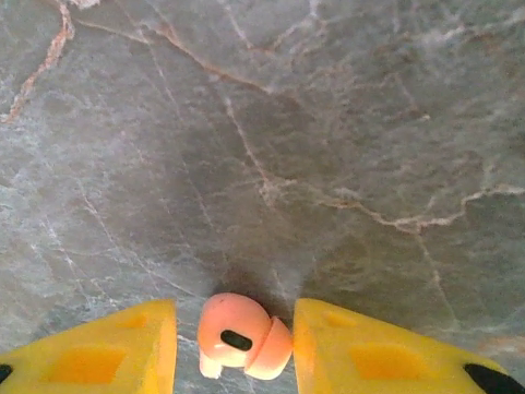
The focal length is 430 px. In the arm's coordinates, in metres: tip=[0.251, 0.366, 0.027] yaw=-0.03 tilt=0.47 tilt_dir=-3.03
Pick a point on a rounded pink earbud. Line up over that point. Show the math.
Rounded pink earbud: at (231, 332)
Going straight down, the gripper lands at: (235, 318)
Offset right in the image ≈ 0.001 m
Offset up in the image ≈ 0.000 m
Image right, in the arm's axes = (cos(yaw), sin(yaw)) = (cos(-0.03), sin(-0.03)) = (1.000, -0.030)
Image up, in the arm's axes = (-sin(yaw), cos(yaw)) = (0.030, 1.000)
Move = offset right × image right + offset up × image up = 0.001 × (1.000, -0.030) + 0.000 × (0.030, 1.000) = (0.001, 0.000) m
Target = tip + move = (0.251, 0.366) + (0.001, 0.000) = (0.252, 0.366) m
Length of the move = √(0.001² + 0.000²) = 0.001 m
Lined up to begin with (within 0.02 m)? 0.001 < 0.02, so yes
